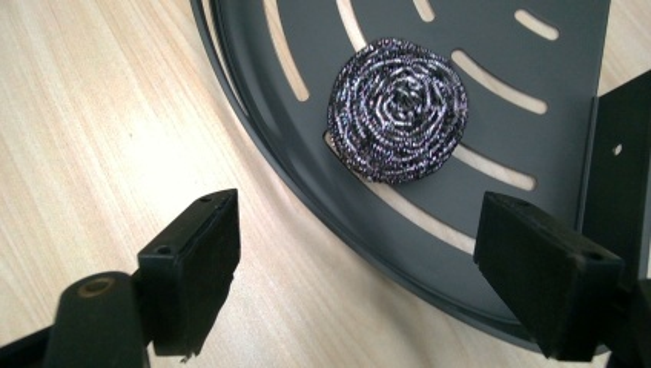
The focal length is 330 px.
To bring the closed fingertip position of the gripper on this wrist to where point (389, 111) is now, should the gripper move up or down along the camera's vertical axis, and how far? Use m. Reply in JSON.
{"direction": "up", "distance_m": 0.038}

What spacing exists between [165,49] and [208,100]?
0.132 ft

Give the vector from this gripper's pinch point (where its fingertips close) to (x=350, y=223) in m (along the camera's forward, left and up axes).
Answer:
(0.056, -0.004, -0.011)

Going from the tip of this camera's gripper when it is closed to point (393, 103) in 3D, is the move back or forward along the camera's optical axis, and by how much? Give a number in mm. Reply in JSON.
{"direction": "forward", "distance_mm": 23}

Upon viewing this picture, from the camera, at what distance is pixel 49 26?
0.633 ft

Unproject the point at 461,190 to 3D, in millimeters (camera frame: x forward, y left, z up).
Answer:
(167, -69, -3)

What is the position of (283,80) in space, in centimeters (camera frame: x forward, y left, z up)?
(17.9, 2.2, 5.6)

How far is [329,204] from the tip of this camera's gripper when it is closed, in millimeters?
58

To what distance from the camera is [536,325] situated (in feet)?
0.242

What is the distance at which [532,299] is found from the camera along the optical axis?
75mm

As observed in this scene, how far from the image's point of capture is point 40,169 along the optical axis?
0.184 meters

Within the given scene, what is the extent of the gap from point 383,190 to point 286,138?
0.186 feet

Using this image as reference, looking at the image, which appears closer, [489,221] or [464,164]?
[489,221]

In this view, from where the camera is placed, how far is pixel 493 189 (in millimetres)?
166

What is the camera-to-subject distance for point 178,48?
18.6 cm

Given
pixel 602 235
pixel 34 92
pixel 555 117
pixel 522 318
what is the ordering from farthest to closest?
pixel 34 92 > pixel 555 117 > pixel 602 235 > pixel 522 318

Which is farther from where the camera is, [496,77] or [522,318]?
[496,77]

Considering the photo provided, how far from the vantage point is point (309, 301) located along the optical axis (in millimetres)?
167

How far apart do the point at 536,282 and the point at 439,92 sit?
0.085 meters

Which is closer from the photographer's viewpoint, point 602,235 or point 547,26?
point 602,235

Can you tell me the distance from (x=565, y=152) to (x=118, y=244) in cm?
23.5

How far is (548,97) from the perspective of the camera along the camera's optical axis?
0.554ft

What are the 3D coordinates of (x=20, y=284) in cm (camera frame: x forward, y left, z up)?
(17.7, 16.2, -5.3)

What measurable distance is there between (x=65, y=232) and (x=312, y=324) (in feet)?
0.466

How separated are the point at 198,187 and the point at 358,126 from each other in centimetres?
9.4

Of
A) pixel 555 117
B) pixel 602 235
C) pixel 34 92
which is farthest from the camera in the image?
pixel 34 92

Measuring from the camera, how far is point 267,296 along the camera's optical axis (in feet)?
0.554
